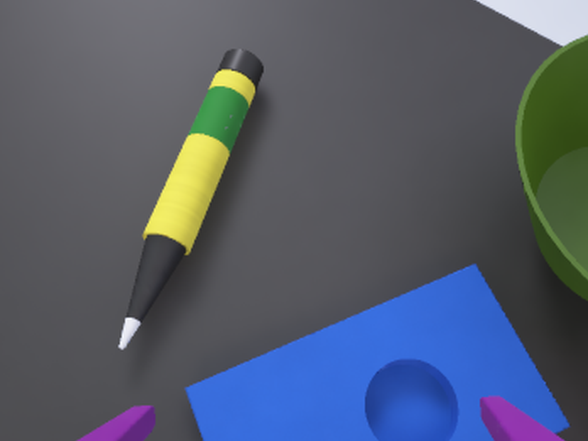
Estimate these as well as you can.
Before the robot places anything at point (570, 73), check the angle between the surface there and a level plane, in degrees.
63
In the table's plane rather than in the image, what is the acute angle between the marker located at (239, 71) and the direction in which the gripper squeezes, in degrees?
74
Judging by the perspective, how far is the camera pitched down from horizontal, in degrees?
65
